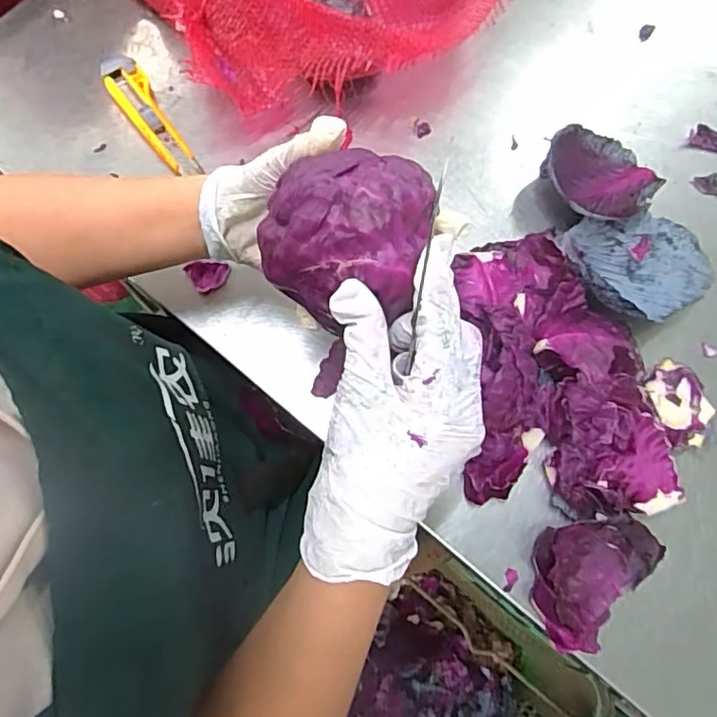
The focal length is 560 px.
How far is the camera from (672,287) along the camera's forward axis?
0.494 metres

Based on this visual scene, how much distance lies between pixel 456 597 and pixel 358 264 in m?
1.023

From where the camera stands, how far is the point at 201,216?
384 mm

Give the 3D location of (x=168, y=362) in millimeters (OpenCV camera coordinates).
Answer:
(-127, 2, 375)

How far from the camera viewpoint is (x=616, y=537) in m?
0.435

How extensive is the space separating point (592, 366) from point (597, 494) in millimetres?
109

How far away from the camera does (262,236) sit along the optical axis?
31.3 centimetres

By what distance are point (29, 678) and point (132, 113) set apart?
0.487 m

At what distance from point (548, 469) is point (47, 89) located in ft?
1.966

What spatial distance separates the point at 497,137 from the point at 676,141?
18.4cm

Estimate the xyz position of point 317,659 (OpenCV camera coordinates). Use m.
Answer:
(-0.020, 0.148, 0.286)

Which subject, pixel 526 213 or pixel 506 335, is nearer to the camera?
pixel 506 335

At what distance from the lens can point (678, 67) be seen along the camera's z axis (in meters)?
0.584

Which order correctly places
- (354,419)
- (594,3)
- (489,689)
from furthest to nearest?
1. (489,689)
2. (594,3)
3. (354,419)

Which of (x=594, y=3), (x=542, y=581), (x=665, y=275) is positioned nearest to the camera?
(x=542, y=581)

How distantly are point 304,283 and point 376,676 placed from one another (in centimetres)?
99.4

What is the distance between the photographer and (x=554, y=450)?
469mm

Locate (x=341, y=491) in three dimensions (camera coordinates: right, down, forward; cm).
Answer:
(-0.8, 6.4, 27.7)

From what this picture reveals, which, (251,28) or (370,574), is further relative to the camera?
(251,28)

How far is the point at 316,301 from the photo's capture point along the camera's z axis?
0.309 metres

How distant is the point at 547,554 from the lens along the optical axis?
44.3 centimetres

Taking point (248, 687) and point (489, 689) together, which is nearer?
point (248, 687)

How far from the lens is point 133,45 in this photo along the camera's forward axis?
0.562 meters
